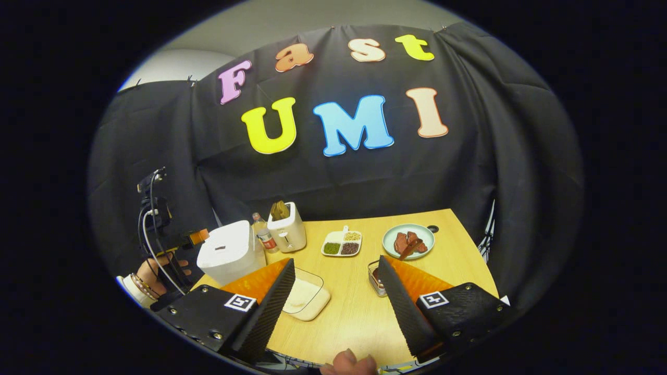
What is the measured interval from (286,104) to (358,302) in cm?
96.6

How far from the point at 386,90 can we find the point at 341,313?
3.236 ft

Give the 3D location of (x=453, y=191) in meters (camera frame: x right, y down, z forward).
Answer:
(0.645, 0.006, 0.740)

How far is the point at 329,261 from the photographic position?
1.874ft

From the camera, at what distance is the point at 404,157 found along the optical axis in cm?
73.1

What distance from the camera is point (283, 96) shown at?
0.69 metres

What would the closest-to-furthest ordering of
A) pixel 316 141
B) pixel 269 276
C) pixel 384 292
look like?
pixel 269 276, pixel 384 292, pixel 316 141

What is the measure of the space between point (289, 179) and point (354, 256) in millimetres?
543

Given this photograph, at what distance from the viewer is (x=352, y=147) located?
2.486 ft

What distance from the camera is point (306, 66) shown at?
619 mm

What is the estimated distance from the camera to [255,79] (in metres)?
0.66

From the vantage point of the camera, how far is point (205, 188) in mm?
863

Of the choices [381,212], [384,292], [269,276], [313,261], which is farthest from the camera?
[381,212]

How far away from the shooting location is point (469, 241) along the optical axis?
1.461 ft

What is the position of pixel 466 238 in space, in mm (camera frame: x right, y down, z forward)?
(503, 209, 465)

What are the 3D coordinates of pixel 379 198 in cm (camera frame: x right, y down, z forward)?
(22.7, 4.4, 83.0)

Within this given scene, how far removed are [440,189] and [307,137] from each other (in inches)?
29.40

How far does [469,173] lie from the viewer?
676 mm

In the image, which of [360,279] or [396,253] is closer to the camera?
[360,279]

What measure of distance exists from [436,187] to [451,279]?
0.56m

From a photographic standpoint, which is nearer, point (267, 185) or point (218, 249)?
point (218, 249)

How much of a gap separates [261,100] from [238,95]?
0.570ft

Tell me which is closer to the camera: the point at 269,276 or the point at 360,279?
the point at 269,276
